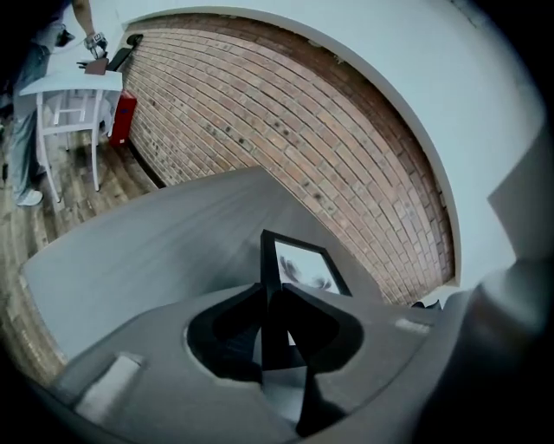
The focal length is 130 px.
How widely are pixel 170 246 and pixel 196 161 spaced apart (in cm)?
81.6

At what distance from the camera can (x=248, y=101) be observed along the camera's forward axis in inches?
21.09

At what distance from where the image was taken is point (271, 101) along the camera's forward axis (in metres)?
0.517

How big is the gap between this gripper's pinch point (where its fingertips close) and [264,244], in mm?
54

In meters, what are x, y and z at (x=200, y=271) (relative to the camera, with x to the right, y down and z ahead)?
(-0.112, 0.078, 0.175)

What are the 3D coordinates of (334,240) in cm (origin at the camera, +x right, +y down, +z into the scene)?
(32.9, 11.3, 68.1)

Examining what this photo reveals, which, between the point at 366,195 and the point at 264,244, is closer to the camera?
the point at 264,244

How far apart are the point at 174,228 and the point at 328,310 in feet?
0.770

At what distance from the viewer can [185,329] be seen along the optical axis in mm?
42

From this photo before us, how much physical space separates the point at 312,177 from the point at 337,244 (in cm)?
38.6

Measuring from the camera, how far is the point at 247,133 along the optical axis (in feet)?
2.015

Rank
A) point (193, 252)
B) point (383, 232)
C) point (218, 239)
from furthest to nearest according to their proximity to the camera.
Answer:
point (383, 232)
point (218, 239)
point (193, 252)

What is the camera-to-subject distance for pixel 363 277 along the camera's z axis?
0.638 metres

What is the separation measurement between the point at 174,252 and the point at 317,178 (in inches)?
25.57

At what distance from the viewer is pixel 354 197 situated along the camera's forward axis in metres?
0.622

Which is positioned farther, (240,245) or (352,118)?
(352,118)

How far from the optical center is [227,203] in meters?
0.314

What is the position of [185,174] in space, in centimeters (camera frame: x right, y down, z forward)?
(-64.8, -33.1, 81.7)

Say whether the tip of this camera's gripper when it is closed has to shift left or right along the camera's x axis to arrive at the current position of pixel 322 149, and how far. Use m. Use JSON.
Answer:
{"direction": "right", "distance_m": 0.222}

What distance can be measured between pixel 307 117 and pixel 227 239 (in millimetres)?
644

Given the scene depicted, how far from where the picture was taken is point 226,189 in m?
0.345

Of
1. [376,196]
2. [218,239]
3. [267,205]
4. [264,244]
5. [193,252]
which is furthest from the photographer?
[376,196]

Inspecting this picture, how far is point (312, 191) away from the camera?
0.668m

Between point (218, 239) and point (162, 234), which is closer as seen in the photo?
point (162, 234)

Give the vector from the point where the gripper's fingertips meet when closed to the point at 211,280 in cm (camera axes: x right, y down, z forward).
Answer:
(-10.4, 3.9, 6.8)

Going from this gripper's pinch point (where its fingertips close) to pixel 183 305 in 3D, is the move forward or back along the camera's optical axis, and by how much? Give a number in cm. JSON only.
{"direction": "back", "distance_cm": 5.1}

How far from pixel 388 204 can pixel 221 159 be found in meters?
0.989
